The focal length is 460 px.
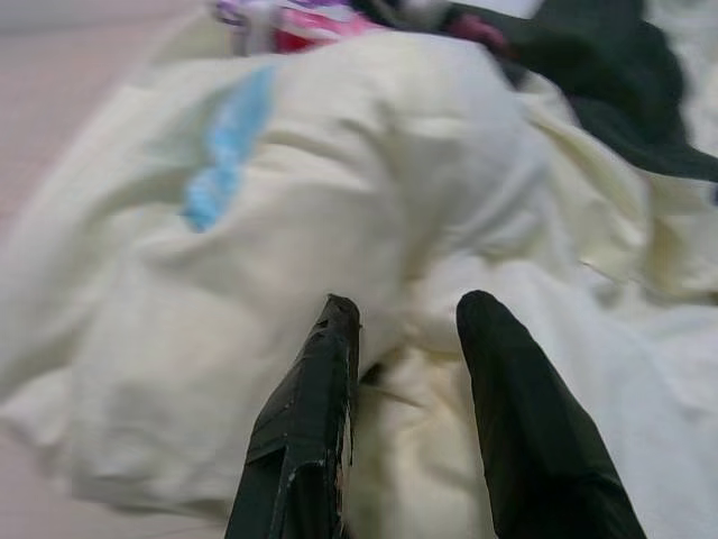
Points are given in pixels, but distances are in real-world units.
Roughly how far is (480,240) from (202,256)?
0.087m

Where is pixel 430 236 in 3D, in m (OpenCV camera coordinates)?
(0.020, -0.010, 0.138)

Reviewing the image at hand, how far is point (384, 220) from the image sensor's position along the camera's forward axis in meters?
0.130

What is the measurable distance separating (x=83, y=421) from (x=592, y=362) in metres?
0.139

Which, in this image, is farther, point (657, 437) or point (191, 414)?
point (657, 437)

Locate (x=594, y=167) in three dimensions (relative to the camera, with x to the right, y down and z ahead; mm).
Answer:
(88, -39, 172)

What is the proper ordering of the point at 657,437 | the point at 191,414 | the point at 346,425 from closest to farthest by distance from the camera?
the point at 346,425, the point at 191,414, the point at 657,437

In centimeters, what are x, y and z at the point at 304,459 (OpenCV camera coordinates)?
(-0.8, 2.7, 6.3)

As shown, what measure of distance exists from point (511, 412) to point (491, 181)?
90 mm

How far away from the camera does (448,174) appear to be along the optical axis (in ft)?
0.439

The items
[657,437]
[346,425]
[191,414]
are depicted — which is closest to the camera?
[346,425]

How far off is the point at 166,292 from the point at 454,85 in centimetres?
10.1

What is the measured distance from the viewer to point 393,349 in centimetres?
13.6

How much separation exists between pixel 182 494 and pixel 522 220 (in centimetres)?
12.7

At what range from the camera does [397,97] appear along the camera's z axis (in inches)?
5.11

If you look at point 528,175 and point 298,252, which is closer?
point 298,252

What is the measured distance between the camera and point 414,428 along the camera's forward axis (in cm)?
11.8

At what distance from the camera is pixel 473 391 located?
0.299 ft

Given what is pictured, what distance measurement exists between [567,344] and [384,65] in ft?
0.321

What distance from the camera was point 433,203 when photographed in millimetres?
136

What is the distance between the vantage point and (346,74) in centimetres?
13.2

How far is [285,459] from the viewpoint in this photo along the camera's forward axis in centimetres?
6.4

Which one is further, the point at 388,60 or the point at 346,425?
the point at 388,60
